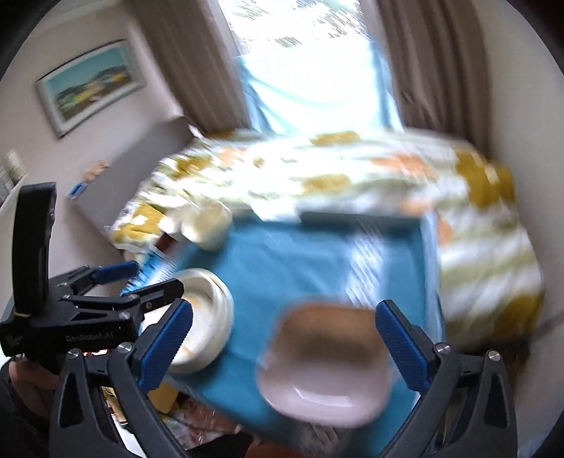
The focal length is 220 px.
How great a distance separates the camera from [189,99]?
1.303 metres

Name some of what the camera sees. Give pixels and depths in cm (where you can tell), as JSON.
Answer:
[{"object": "cloth", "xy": [300, 267], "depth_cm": 38.0}, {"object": "pink dish", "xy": [324, 366], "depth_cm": 24.8}, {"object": "bright window", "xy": [306, 53]}]

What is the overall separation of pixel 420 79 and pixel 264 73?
102.6 cm

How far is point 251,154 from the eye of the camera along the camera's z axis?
113.2 cm

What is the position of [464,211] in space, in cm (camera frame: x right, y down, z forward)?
(59.3, -9.4, 51.8)

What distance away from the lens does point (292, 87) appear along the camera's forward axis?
4.023 feet

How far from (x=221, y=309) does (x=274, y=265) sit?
0.432 feet

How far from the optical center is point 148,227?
86.7 centimetres

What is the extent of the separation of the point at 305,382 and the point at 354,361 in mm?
69

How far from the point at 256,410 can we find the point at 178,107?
1.940 metres

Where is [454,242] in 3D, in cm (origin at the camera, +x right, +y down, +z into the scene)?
(49.3, 0.4, 47.8)

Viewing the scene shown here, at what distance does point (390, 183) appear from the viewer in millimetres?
654

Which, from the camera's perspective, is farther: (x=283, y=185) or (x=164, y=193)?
(x=164, y=193)

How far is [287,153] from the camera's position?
104.6cm

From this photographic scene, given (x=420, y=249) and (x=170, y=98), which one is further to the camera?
(x=170, y=98)

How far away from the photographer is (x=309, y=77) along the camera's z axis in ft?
3.724

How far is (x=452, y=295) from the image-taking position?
1.315 ft

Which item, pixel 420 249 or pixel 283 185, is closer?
pixel 420 249
